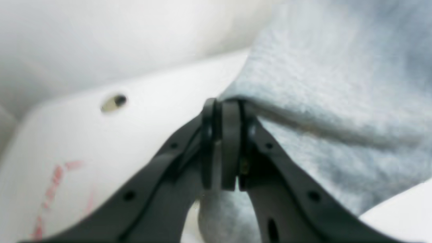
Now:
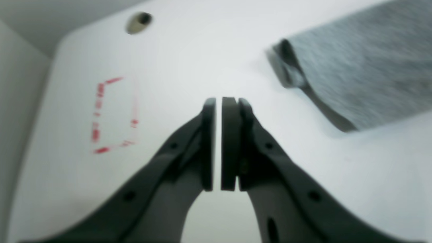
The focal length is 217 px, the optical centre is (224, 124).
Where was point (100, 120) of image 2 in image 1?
[43, 209]
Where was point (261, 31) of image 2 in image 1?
hidden
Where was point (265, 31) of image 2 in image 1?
hidden
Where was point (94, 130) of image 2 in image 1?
[33, 221]
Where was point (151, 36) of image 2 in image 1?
[122, 118]
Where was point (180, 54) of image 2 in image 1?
[146, 141]
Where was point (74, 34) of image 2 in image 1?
[46, 104]
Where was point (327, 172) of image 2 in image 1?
out of view
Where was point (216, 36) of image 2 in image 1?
hidden
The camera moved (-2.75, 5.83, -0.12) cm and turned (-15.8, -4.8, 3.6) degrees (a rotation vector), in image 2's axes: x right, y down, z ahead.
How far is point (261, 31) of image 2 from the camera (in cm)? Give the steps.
Match in image 1: hidden, so can't triangulate
Depth ≈ 36.7 cm
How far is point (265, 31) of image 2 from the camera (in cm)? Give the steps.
Match in image 1: hidden, so can't triangulate
Depth ≈ 36.4 cm
